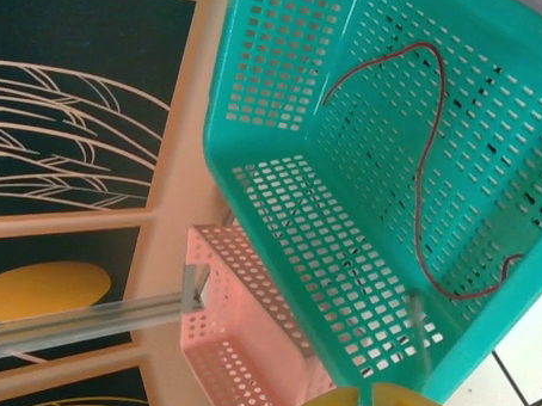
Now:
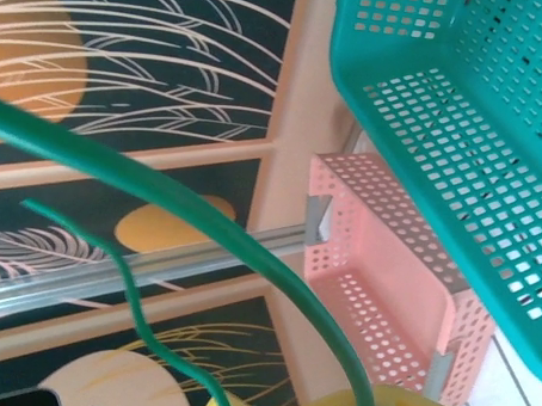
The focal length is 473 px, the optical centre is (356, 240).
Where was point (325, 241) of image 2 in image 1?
[203, 309]
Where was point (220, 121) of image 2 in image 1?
[96, 190]
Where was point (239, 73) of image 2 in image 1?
[117, 147]
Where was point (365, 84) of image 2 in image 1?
[235, 166]
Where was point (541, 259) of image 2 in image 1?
[375, 325]
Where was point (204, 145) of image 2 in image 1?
[78, 212]
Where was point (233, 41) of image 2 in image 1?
[112, 118]
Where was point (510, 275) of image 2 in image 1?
[347, 339]
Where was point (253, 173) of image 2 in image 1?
[132, 241]
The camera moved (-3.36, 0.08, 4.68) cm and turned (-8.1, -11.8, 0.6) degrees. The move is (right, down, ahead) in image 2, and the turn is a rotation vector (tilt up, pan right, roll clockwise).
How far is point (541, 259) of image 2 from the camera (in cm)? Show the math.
Same point in image 1: (375, 325)
Lens distortion: small
Without the rotation = (375, 325) rotated by (8.1, 11.8, -0.6) degrees = (474, 258)
Shift in x = 474 - 541 = -67 px
Pixels from centre = 474 - 356 = 118 px
Depth = (focal length · move right - pixels from centre · move ahead) / shift = (473 · (-3.36) - 118 · 4.68) / (-67) = (-1589.28 - 552.24) / (-67) = -2141.52 / (-67) = 32.0 cm
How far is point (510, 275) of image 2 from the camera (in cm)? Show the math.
Same point in image 1: (347, 339)
Lens distortion: small
Without the rotation = (347, 339) rotated by (8.1, 11.8, -0.6) degrees = (446, 271)
Shift in x = 446 - 510 = -64 px
Pixels from centre = 446 - 356 = 90 px
Depth = (focal length · move right - pixels from centre · move ahead) / shift = (473 · (-3.36) - 90 · 4.68) / (-64) = (-1589.28 - 421.2) / (-64) = -2010.48 / (-64) = 31.4 cm
